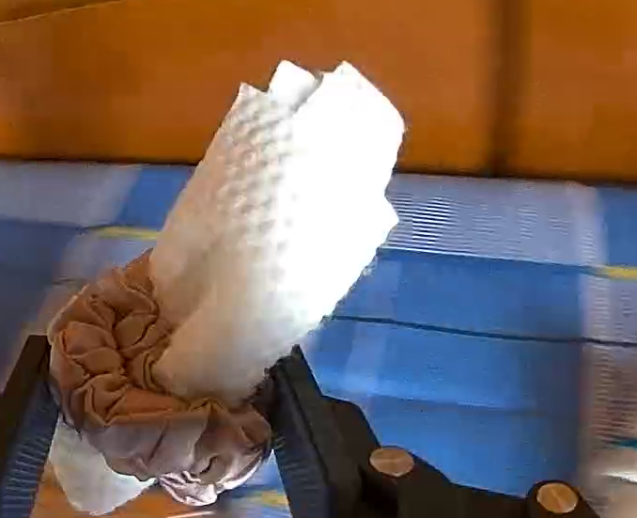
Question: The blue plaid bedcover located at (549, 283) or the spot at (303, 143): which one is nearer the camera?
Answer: The spot at (303, 143).

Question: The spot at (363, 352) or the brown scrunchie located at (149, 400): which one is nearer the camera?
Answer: The brown scrunchie located at (149, 400).

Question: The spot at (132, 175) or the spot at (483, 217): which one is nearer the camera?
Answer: The spot at (483, 217).

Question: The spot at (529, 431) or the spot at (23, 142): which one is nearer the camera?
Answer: The spot at (529, 431).

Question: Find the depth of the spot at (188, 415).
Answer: It's about 10.2 cm away.

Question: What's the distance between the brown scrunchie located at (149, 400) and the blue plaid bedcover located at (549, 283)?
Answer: Around 29.3 cm, point to point.

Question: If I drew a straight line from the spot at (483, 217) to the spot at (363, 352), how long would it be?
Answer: Around 12.3 cm.

